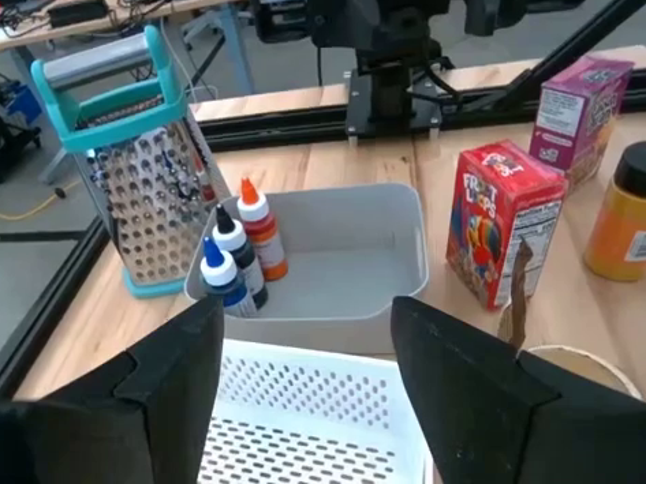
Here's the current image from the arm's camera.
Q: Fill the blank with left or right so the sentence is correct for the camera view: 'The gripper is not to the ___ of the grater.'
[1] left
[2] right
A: 1
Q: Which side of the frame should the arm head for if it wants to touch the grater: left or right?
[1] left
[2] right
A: 1
